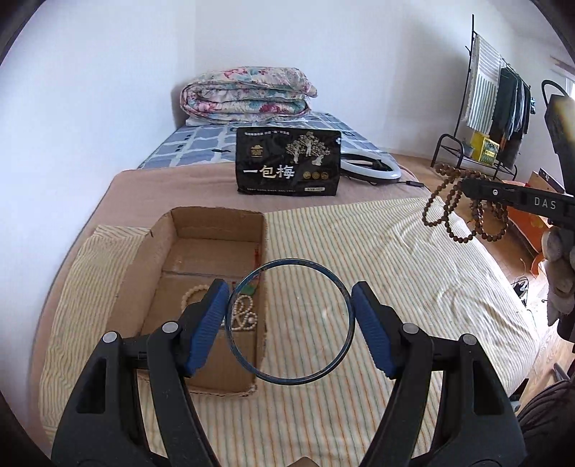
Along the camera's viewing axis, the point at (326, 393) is 8 in out.
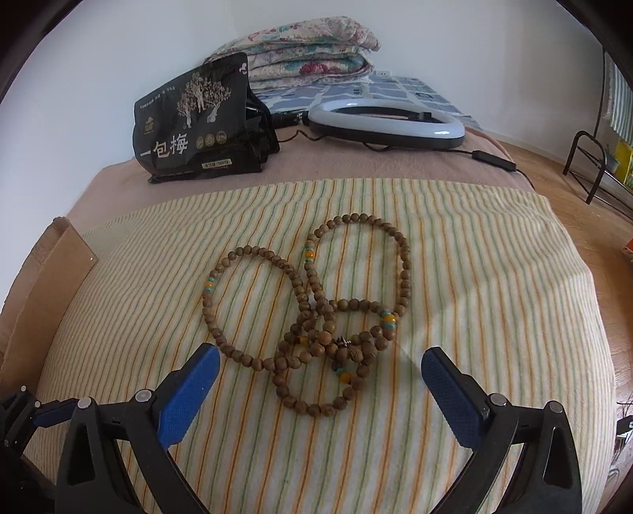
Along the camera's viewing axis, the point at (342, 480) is 3 in out.
